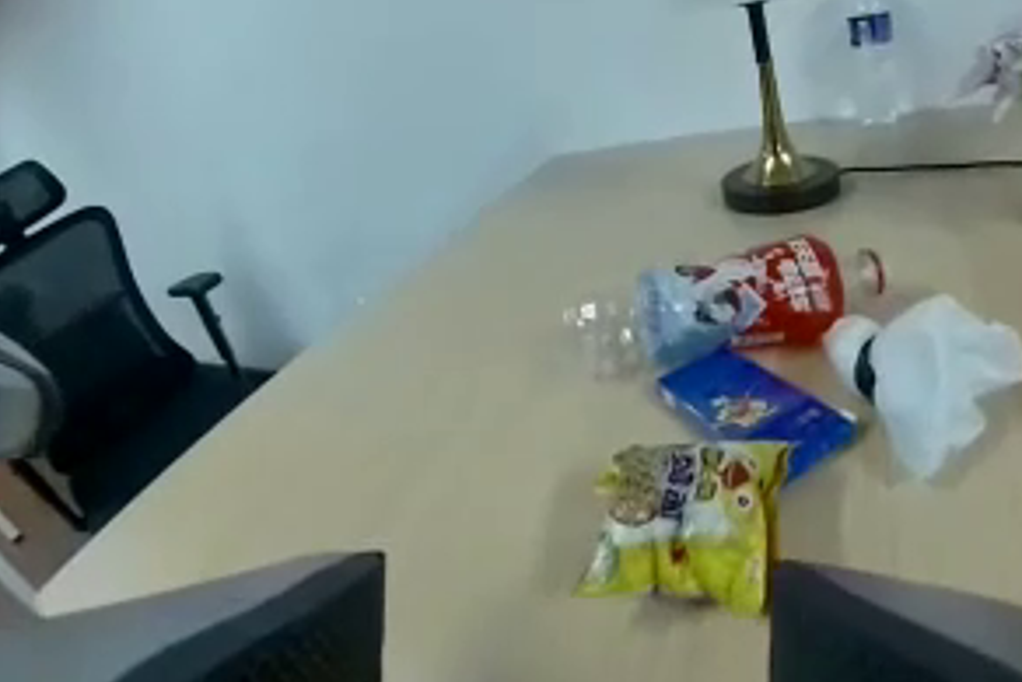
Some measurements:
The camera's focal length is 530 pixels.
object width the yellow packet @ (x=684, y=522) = 0.065 m
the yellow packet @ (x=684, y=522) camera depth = 0.192 m
